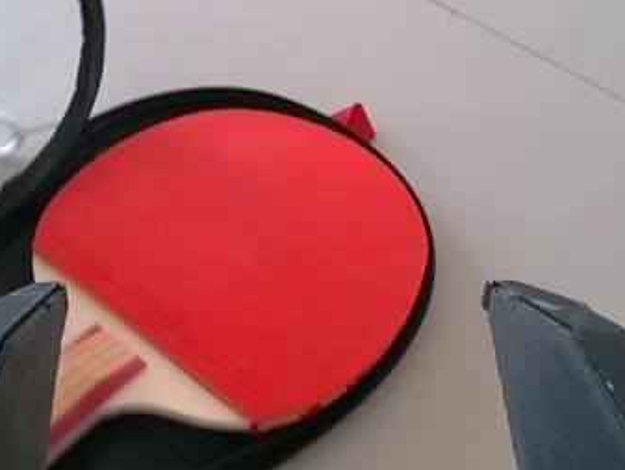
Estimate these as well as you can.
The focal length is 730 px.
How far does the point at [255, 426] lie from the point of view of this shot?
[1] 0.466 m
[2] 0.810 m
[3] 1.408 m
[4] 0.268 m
[4]
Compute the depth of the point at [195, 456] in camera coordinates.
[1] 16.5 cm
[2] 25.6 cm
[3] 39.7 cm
[2]
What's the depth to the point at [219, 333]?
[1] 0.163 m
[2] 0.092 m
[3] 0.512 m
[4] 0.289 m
[4]
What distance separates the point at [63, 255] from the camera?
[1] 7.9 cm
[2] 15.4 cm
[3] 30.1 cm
[3]
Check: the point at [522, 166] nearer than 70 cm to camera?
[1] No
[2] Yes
[2]
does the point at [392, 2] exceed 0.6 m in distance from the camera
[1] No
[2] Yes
[1]
